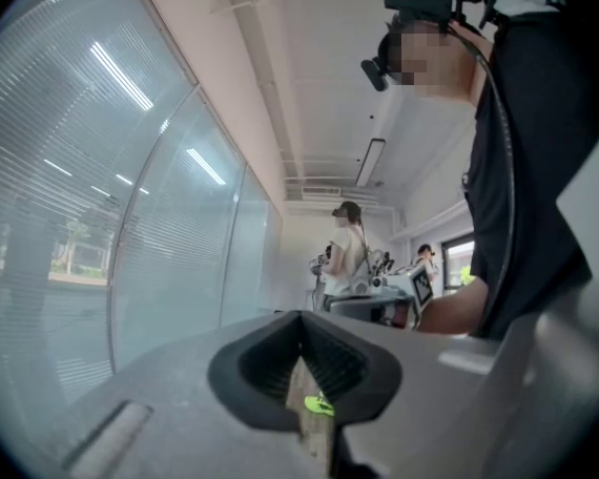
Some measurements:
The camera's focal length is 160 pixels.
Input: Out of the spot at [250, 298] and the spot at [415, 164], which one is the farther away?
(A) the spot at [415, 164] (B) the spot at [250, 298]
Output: (A)
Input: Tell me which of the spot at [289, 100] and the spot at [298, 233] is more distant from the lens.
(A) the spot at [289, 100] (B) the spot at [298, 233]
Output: (B)
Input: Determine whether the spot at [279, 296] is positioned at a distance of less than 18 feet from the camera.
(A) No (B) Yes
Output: (B)
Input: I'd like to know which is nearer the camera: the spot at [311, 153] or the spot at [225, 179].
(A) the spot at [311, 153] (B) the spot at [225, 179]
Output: (B)
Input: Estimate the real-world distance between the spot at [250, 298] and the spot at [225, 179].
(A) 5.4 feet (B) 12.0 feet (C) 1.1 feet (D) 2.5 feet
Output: (A)
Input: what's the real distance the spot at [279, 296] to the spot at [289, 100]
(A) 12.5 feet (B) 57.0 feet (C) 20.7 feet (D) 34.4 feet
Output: (A)
